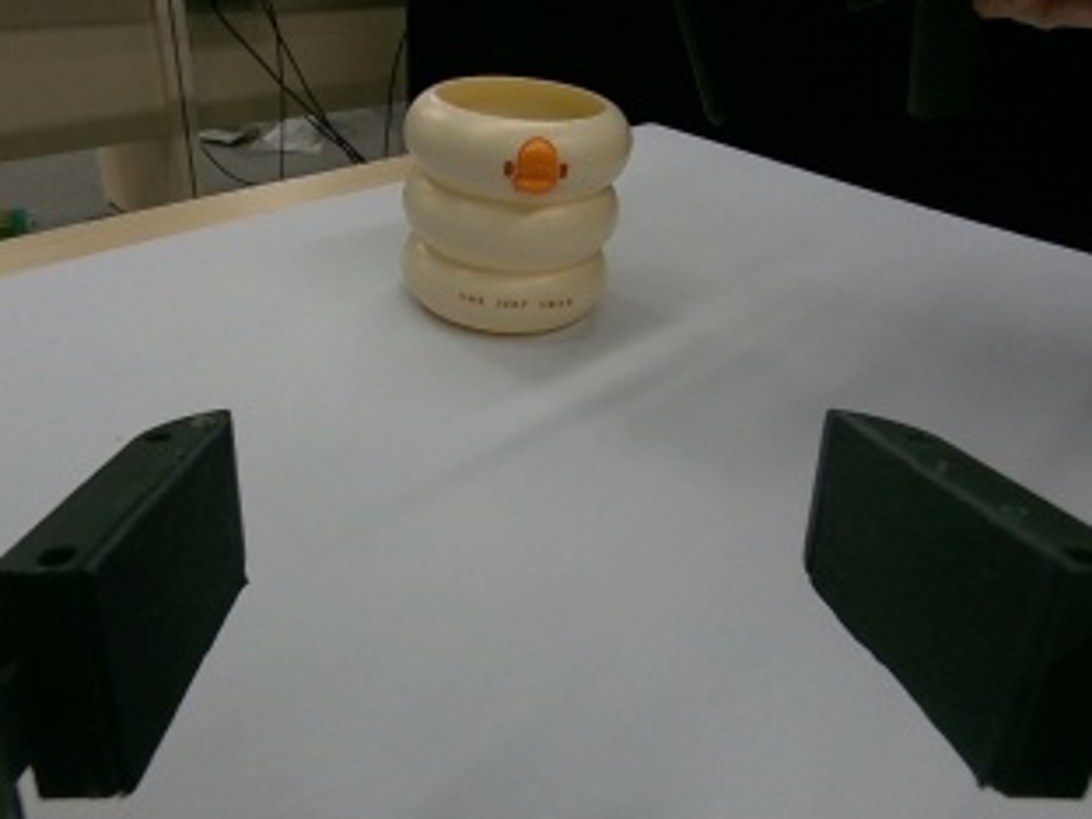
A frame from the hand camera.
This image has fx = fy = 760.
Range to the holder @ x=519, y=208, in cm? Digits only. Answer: 33
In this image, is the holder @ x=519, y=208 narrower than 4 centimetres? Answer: no
